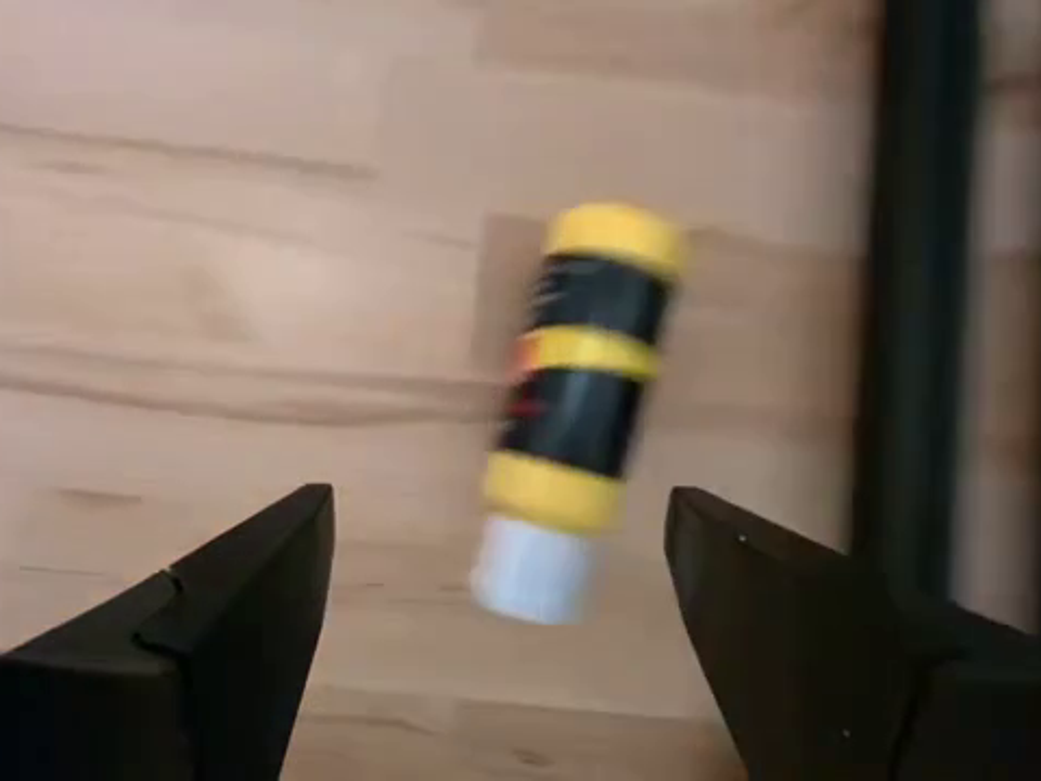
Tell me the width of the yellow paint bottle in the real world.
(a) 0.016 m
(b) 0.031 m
(b) 0.031 m
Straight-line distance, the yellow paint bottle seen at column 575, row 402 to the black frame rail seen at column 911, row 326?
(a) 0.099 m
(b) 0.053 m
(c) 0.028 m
(a) 0.099 m
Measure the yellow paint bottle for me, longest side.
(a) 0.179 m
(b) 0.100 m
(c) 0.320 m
(b) 0.100 m
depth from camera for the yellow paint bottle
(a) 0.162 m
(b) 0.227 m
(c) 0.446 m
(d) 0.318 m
(a) 0.162 m
